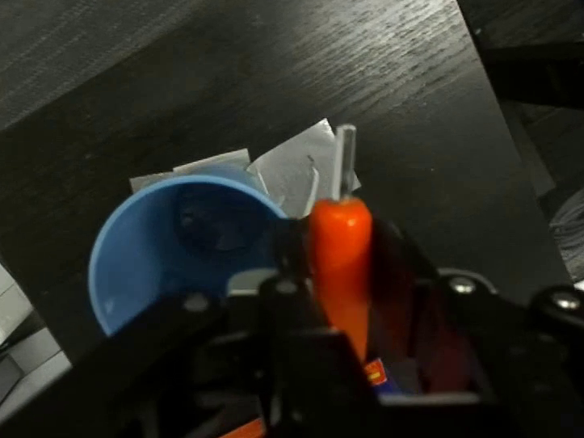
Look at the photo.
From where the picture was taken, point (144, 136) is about 378mm away.
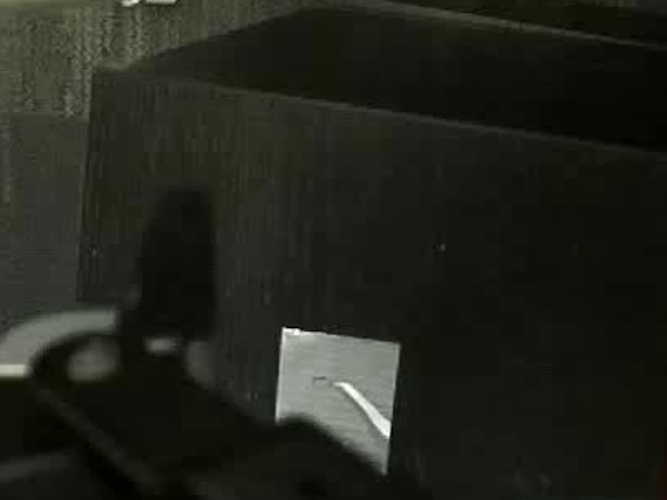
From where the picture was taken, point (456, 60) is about 635mm away.
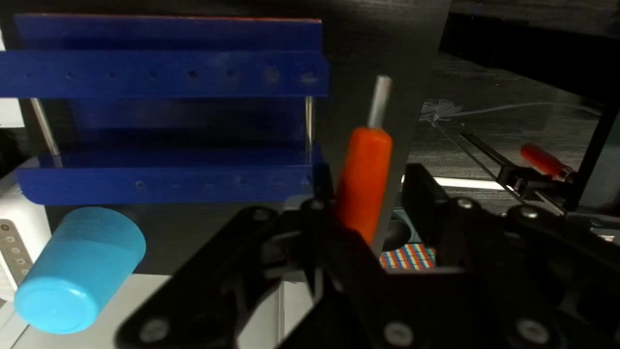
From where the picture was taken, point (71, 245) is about 289mm away.
